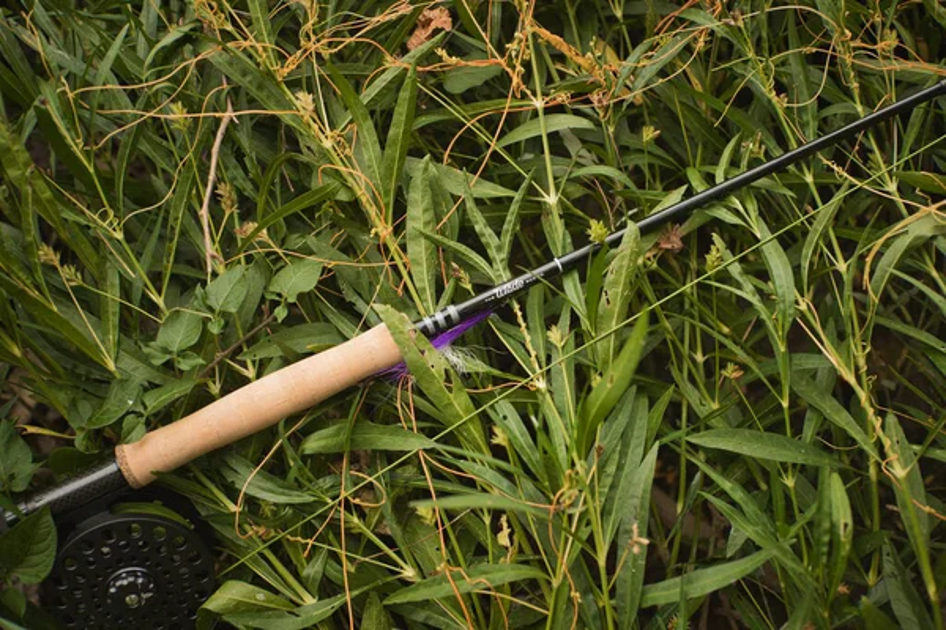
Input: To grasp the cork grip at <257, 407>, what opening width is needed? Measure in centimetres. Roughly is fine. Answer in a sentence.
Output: Side to side, the width of the cork grip at <257, 407> is about 3 cm.
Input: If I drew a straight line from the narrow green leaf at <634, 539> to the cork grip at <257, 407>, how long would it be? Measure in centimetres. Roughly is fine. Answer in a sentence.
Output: The estimated distance from the cork grip at <257, 407> to the narrow green leaf at <634, 539> is 23 cm.
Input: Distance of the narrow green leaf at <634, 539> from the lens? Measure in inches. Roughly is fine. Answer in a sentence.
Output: From the viewpoint of this photo, the narrow green leaf at <634, 539> is 30 in away.
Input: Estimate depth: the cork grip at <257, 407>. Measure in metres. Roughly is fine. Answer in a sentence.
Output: The z-distance from the camera to the cork grip at <257, 407> is 0.80 m.
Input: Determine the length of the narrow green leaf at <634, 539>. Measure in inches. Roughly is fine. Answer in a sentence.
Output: The estimated length of the narrow green leaf at <634, 539> is 4 in.
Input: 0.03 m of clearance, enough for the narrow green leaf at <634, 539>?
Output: Yes
